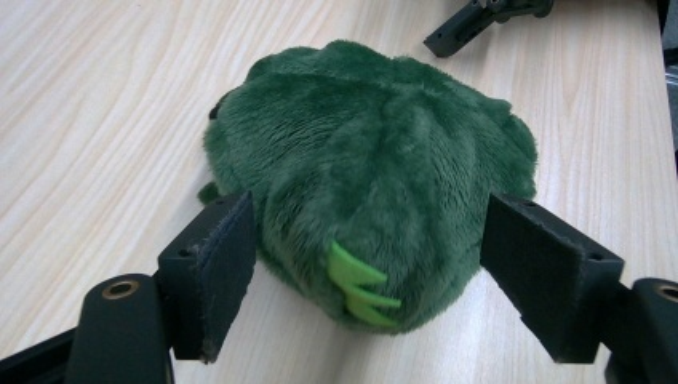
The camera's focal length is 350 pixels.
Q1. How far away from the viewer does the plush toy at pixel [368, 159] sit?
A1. roughly 5.1 in

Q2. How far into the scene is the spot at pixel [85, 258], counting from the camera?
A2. roughly 7.1 in

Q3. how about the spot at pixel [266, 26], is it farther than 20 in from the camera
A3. no

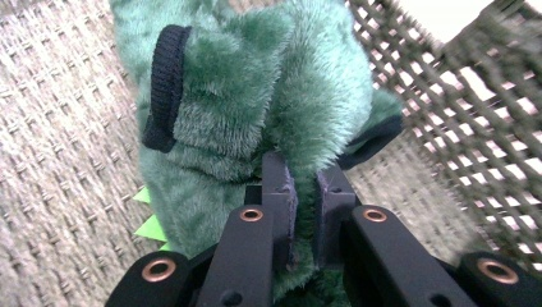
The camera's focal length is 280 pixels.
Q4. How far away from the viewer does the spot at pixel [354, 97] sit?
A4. roughly 3.7 in

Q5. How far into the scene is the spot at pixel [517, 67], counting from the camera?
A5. roughly 4.0 in

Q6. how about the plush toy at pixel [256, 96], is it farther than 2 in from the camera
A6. yes

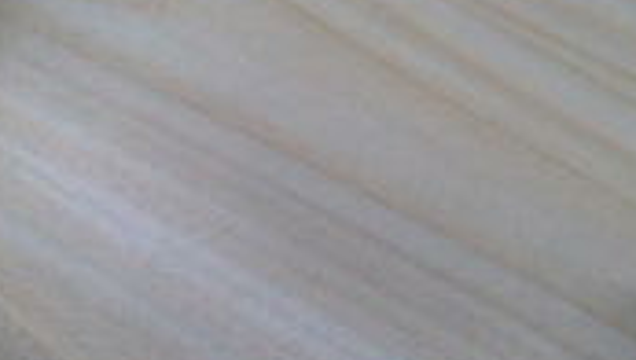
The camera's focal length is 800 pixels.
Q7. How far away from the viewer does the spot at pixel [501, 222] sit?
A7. roughly 4.7 in

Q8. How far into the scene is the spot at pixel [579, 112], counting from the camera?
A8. roughly 5.2 in

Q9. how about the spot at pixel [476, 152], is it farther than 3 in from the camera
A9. yes

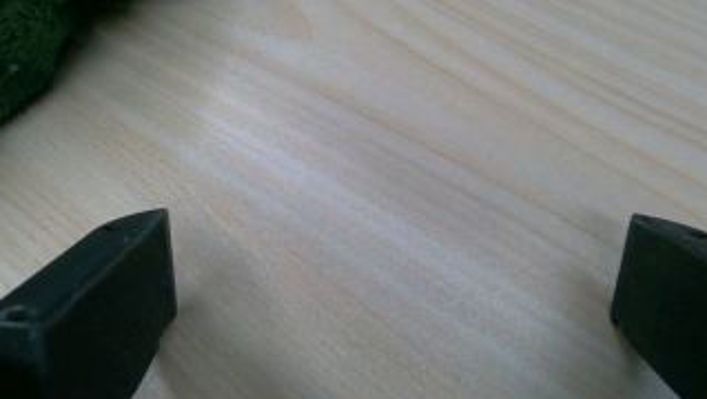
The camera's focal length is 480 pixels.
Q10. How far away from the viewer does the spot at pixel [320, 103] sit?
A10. roughly 4.9 in

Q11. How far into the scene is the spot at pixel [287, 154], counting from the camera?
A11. roughly 4.6 in

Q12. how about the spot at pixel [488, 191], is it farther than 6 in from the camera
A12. no

